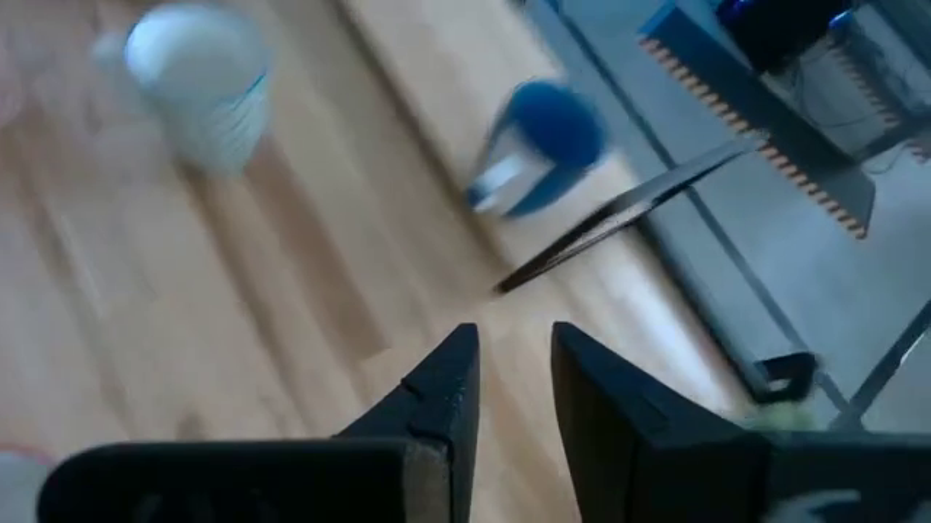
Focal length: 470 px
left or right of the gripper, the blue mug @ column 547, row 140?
Right.
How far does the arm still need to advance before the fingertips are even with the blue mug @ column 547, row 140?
About 11.2 in.
